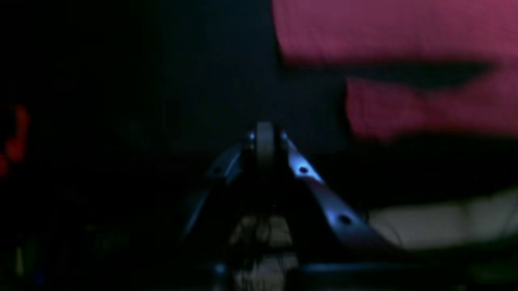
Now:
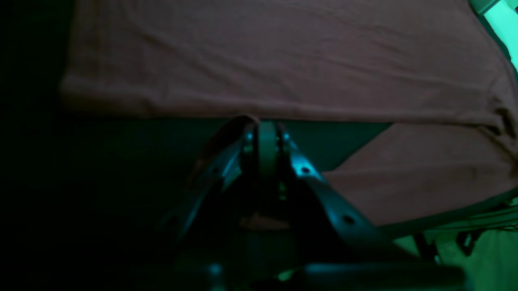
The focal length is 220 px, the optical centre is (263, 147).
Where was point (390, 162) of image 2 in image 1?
[502, 95]
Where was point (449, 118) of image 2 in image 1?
out of view
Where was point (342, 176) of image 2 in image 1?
[455, 101]
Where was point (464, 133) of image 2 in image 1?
out of view
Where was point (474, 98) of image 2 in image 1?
out of view
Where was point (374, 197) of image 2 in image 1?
[487, 116]
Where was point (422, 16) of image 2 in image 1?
out of view
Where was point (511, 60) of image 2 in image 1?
out of view
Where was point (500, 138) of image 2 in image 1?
out of view
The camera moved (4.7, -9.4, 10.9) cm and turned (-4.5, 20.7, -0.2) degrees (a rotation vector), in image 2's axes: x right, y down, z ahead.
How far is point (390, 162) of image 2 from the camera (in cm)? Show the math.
Match in image 1: (502, 95)
Lens distortion: too large to triangulate
Depth ≈ 20.5 cm
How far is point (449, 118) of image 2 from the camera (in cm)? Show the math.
Match in image 1: out of view, so can't triangulate
Depth ≈ 26.5 cm
